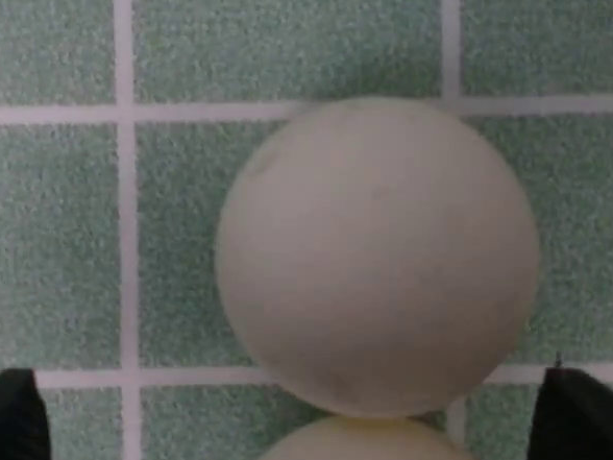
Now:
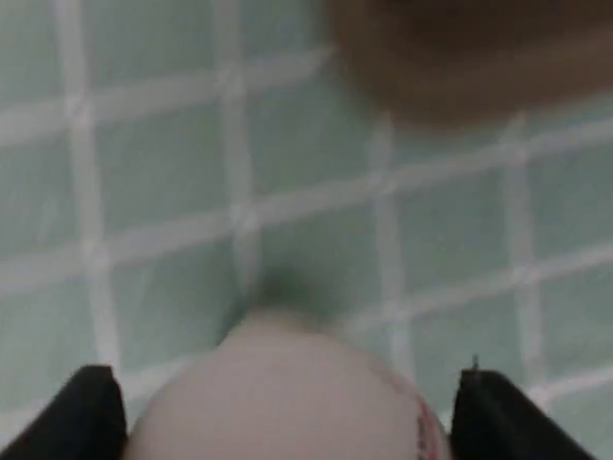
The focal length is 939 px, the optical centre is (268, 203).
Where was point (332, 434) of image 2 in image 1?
moved
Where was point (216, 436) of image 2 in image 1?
moved
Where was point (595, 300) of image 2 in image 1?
out of view
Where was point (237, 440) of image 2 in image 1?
moved
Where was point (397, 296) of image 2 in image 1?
out of view
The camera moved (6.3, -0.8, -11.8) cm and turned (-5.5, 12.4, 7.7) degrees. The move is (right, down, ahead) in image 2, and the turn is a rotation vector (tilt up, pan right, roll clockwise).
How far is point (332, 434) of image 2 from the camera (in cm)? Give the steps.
Same point in image 1: it moved, so can't triangulate
Depth ≈ 8.8 cm
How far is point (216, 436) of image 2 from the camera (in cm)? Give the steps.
Same point in image 1: it moved, so can't triangulate
Depth ≈ 8.9 cm
